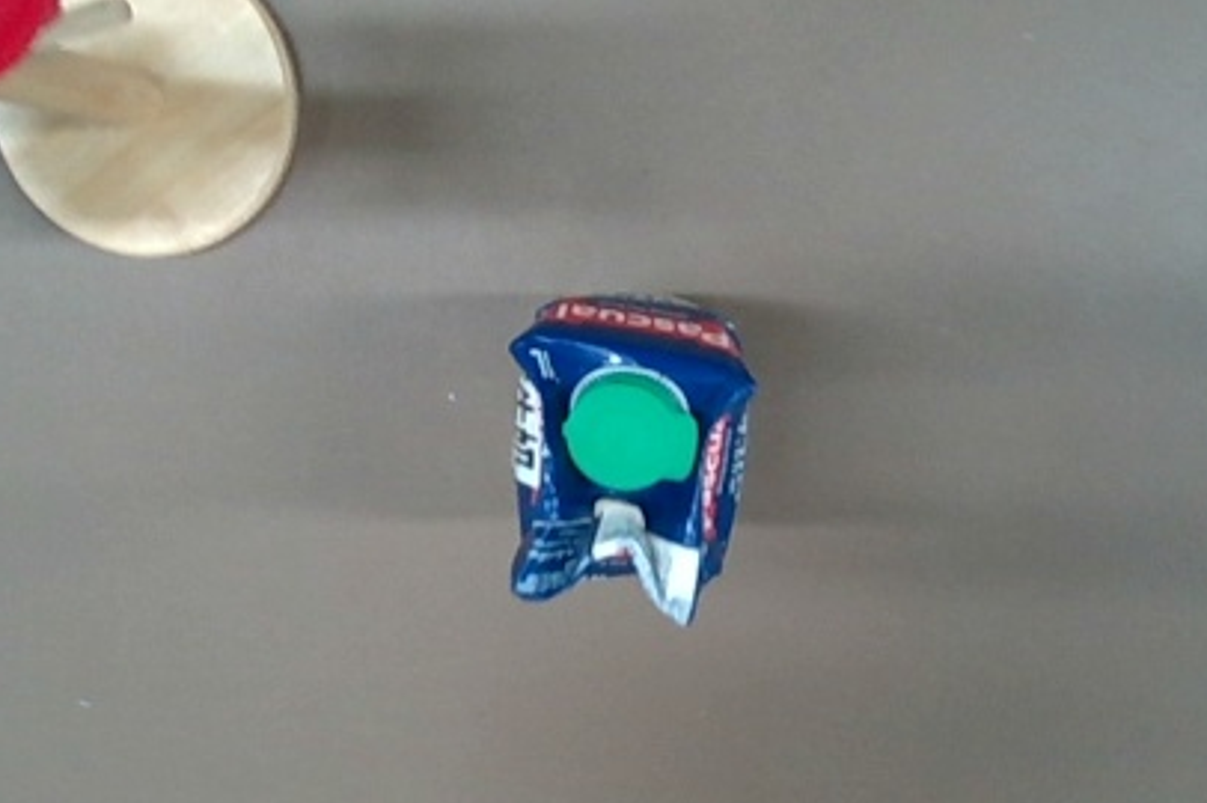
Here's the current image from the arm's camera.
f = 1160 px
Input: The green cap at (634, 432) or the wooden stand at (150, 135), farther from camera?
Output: The wooden stand is further.
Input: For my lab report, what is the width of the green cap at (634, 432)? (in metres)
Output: The green cap at (634, 432): about 0.035 m.
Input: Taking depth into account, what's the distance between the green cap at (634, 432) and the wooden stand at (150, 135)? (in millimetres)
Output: Approximately 280 mm.
